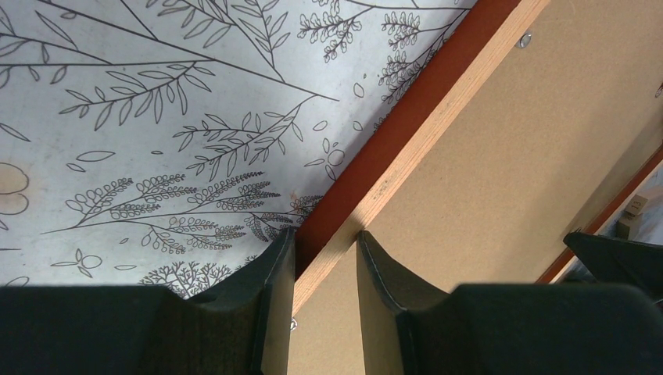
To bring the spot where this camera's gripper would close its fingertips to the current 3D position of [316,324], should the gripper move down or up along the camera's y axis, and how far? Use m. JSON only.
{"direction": "down", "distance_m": 0.059}

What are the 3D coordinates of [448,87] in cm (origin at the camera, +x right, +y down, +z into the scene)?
(4.6, -4.1, 13.3)

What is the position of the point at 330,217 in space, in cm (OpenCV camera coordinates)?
(-0.1, 1.1, 14.6)

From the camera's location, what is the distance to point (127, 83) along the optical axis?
93mm

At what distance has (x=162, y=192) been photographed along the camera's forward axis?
11.4 cm

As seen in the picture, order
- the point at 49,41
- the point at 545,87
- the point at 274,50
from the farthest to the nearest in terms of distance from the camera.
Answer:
the point at 545,87, the point at 274,50, the point at 49,41

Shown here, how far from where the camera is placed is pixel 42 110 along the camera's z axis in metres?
0.087

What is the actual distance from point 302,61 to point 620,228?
21.06 inches

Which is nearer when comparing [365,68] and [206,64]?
[206,64]

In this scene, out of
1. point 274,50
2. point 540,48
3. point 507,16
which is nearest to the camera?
point 274,50

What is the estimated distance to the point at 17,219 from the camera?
3.79 inches

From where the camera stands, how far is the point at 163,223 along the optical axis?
120 mm

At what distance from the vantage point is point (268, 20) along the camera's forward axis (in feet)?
0.339

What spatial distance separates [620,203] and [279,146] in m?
0.400

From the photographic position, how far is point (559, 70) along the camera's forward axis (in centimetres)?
19.3

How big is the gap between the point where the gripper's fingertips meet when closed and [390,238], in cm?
5.3

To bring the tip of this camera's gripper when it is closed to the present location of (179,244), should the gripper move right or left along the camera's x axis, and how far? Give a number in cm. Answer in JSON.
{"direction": "left", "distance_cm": 5.6}

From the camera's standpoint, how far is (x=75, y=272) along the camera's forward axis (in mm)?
112

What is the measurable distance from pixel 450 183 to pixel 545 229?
6.70 inches

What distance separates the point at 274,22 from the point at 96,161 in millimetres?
68

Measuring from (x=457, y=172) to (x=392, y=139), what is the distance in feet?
0.222

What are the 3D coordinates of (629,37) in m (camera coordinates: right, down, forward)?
(0.190, -0.098, 0.214)

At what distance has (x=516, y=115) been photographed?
0.632 ft

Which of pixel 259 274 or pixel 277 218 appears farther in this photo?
pixel 277 218

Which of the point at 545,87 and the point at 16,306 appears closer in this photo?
the point at 16,306

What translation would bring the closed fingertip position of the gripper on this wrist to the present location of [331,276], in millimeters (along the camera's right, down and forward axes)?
(1, 27, 28)

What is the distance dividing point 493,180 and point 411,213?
68 millimetres
